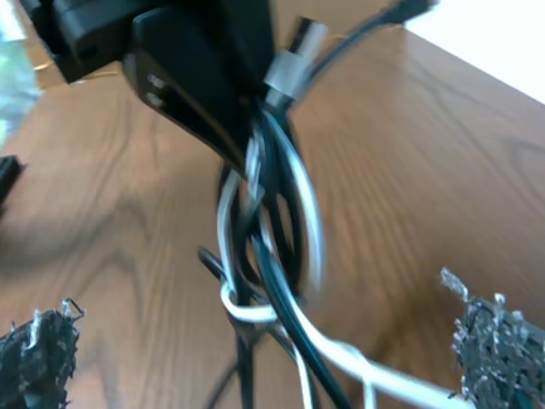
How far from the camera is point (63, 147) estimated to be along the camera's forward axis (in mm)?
612

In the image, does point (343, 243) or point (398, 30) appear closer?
point (343, 243)

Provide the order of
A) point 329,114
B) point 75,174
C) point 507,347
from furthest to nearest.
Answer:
1. point 329,114
2. point 75,174
3. point 507,347

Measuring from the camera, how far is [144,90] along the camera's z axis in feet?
0.54

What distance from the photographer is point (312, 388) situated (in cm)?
27.7

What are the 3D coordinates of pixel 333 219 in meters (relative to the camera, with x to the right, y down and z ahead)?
(0.061, 0.014, 0.418)

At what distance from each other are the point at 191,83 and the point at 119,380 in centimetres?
24.7

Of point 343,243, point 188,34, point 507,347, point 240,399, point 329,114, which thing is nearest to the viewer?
point 507,347

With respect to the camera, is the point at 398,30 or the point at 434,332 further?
the point at 398,30

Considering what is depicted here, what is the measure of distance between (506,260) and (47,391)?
0.36 m

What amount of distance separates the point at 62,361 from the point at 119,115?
0.66 metres

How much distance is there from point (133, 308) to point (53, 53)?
0.845 ft

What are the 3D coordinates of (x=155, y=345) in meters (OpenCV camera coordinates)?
(-0.091, 0.110, 0.317)

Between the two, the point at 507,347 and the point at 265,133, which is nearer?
the point at 507,347

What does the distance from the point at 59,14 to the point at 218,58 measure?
2.01 inches

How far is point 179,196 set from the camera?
47.5 centimetres

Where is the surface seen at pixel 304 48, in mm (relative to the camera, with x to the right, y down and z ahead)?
(11, -54, 141)

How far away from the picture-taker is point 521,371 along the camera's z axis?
3.07 inches

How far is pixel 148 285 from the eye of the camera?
0.37 meters

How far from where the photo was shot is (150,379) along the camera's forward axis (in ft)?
0.97

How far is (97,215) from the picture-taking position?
0.46 metres

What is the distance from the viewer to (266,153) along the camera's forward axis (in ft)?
0.44

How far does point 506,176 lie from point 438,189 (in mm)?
78
